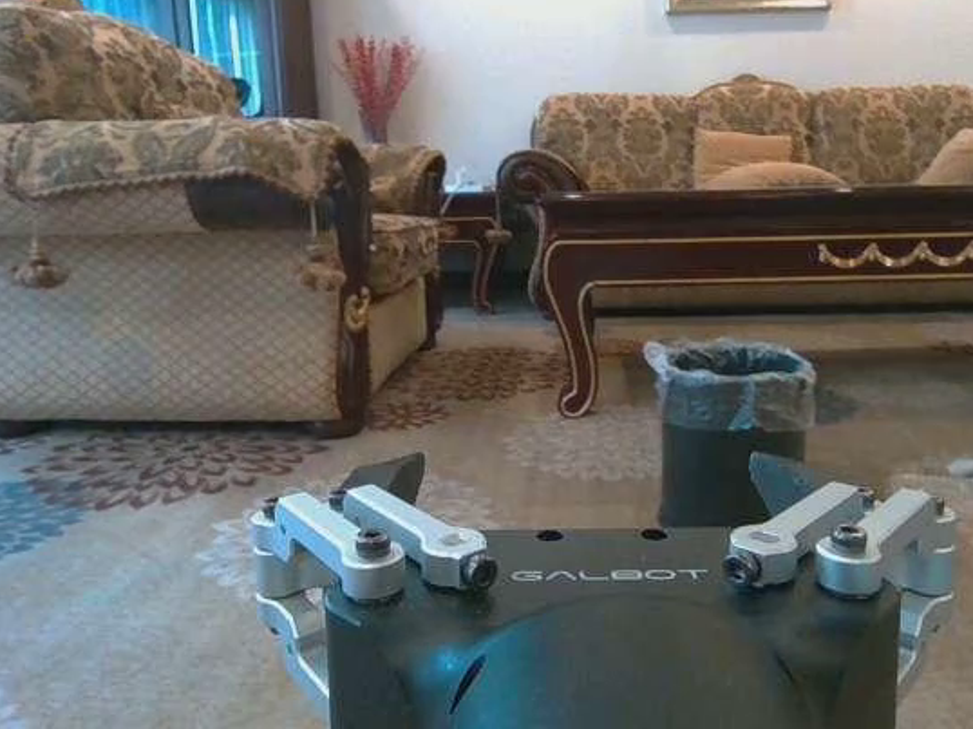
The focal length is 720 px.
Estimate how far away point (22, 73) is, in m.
1.44
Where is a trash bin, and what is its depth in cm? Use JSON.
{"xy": [736, 398], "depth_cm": 98.5}
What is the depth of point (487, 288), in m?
2.98
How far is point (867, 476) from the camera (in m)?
1.29
